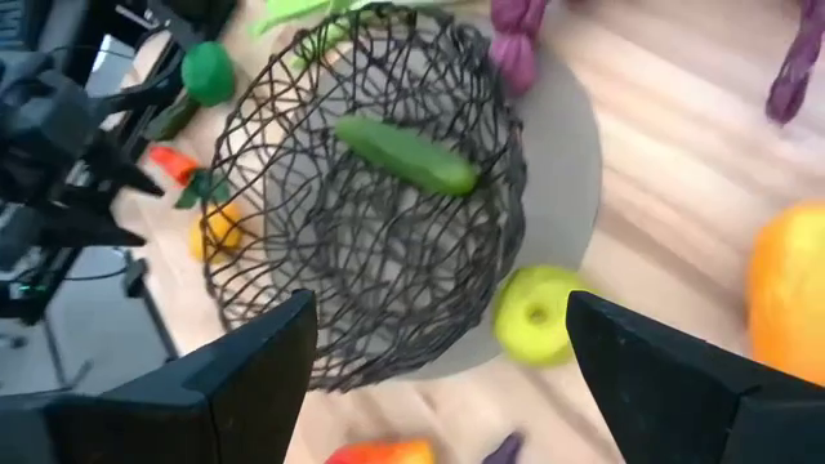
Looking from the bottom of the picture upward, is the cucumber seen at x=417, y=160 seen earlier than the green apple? no
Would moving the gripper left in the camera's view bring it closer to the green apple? no
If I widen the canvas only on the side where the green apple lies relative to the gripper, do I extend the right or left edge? right
